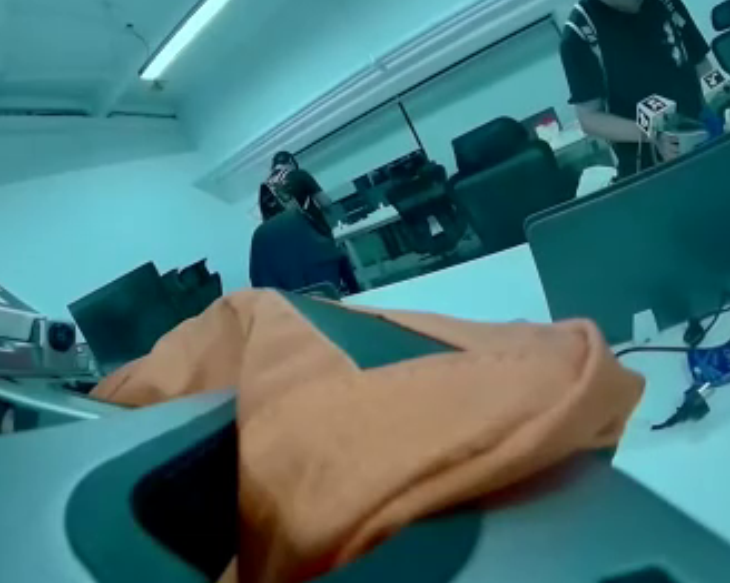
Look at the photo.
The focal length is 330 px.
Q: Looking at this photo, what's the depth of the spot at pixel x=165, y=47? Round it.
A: It's about 6 ft away.
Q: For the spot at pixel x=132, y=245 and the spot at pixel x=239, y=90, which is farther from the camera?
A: It would be the spot at pixel x=239, y=90.
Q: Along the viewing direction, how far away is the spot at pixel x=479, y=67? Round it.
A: The camera is 9 ft from the spot at pixel x=479, y=67.
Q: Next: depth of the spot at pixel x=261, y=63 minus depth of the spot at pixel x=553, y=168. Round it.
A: 5 ft.
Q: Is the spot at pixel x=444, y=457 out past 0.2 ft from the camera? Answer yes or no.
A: Yes.
